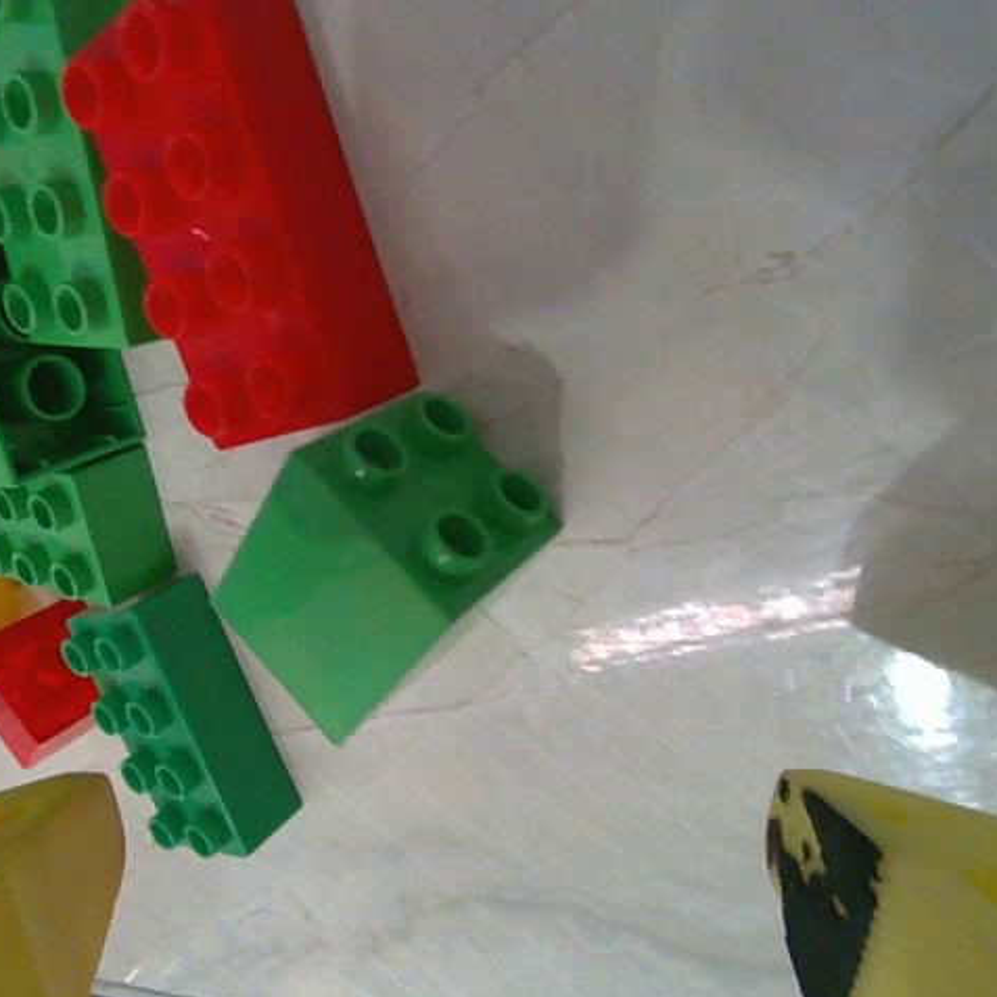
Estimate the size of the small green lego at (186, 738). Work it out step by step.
Physical size: about 6.3 cm
Edge pixels: (128, 608), (240, 856)
Size in pixels = sqrt((240 - 128)^2 + (856 - 608)^2) = 272 px
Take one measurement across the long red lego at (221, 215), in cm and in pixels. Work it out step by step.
Physical size: about 3.5 cm
Edge pixels: (137, 244), (347, 174)
Size in pixels = sqrt((347 - 137)^2 + (244 - 174)^2) = 221 px
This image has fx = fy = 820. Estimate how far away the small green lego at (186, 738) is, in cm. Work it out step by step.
Depth = focal length * physical size / size in pixels = 820 * 6.3 / 272 = 19.0 cm
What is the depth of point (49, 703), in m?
0.21
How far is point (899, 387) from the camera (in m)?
0.09
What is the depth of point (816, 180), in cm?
9.0
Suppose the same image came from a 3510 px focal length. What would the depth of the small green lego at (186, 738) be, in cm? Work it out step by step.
Depth = focal length * physical size / size in pixels = 3510 * 6.3 / 272 = 81.3 cm
